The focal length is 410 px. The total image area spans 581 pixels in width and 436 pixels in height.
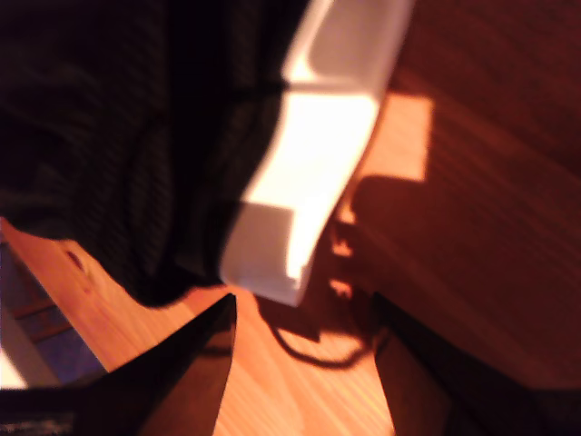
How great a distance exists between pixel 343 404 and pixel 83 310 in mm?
172

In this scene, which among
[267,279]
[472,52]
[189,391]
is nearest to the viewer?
[189,391]

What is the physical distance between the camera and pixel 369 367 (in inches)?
5.81

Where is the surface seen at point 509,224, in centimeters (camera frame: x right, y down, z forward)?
(6.0, 0.2, 11.6)

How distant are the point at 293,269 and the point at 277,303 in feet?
0.096

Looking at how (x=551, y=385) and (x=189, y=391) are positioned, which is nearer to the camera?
(x=189, y=391)

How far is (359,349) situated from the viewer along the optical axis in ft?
0.487

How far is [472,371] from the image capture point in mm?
84

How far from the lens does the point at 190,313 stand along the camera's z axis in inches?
7.77

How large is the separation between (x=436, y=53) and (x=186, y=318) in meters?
0.156

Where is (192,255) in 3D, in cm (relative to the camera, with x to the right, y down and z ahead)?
(-3.9, 1.4, 15.3)

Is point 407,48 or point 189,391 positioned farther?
point 407,48

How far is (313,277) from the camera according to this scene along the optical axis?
15.4cm

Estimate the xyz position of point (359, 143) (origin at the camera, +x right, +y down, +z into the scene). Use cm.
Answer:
(1.9, -2.3, 12.7)

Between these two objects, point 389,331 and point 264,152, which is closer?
point 389,331

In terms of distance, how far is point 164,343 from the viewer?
3.76 inches

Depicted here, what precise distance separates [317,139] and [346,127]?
1.0 centimetres

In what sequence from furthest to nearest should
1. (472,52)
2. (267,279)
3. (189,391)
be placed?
(267,279)
(472,52)
(189,391)

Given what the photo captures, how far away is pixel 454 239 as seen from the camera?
0.409ft

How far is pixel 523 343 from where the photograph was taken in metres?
0.119

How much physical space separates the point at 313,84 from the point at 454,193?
54mm

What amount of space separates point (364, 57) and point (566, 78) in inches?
2.03

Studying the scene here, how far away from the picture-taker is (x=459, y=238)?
12.4 centimetres
